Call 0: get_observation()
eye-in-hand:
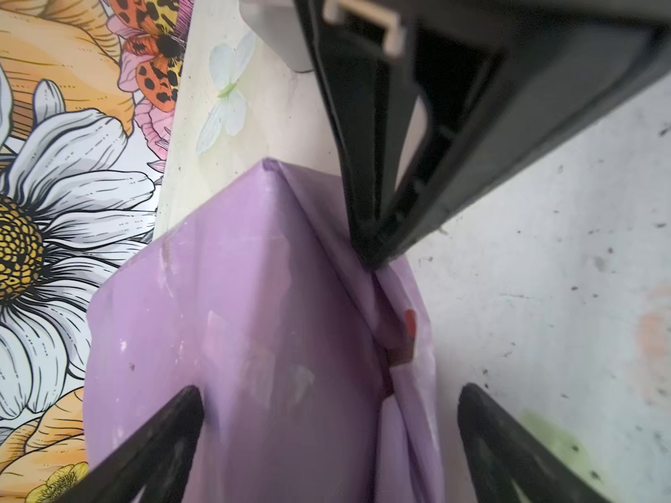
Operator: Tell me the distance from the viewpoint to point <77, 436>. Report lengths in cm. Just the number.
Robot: 35.4
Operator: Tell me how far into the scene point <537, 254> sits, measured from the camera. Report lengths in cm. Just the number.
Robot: 10.9
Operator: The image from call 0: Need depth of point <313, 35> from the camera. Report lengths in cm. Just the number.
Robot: 6.4
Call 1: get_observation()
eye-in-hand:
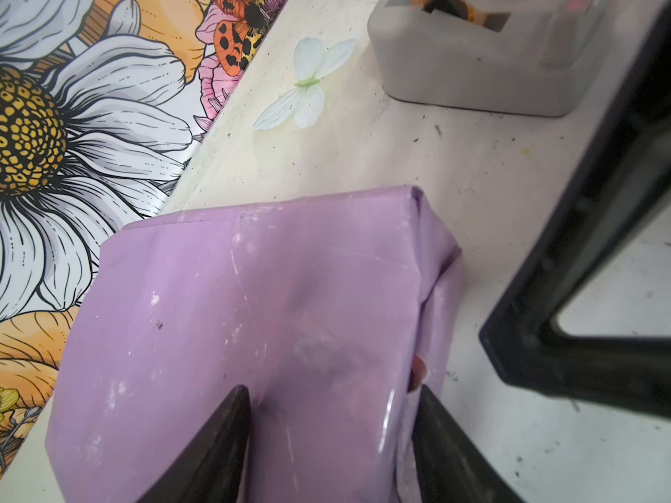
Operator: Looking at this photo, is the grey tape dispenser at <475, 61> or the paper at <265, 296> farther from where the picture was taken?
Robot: grey tape dispenser
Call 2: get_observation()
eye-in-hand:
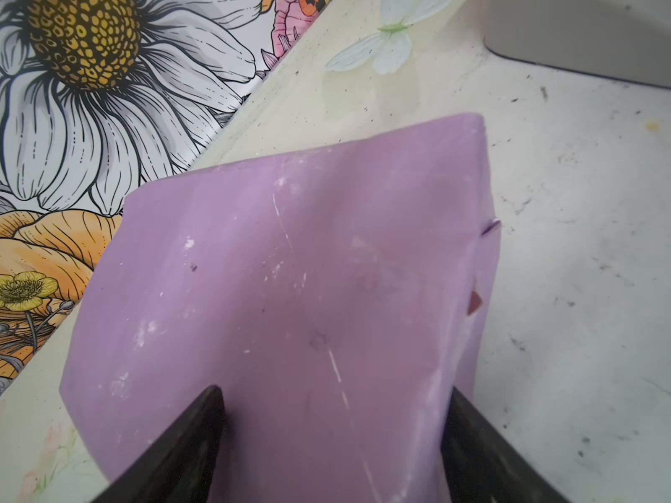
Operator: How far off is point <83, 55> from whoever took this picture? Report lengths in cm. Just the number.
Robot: 25.0
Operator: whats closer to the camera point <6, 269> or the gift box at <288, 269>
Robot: gift box at <288, 269>
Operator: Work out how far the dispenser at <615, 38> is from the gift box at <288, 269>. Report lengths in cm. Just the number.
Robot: 18.4
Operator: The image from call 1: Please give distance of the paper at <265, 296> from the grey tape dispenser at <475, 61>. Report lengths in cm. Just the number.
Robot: 15.0
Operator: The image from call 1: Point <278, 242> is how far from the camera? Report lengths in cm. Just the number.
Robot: 10.6
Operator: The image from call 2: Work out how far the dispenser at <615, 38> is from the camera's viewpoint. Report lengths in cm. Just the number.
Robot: 13.4
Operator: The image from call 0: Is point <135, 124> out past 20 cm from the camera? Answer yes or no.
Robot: Yes
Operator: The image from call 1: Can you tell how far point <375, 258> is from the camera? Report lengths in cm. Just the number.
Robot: 8.2
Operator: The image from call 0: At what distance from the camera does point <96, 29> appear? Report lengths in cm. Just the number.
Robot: 29.7
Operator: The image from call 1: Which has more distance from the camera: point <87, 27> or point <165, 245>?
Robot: point <87, 27>
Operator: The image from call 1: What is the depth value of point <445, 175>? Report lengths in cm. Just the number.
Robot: 16.8
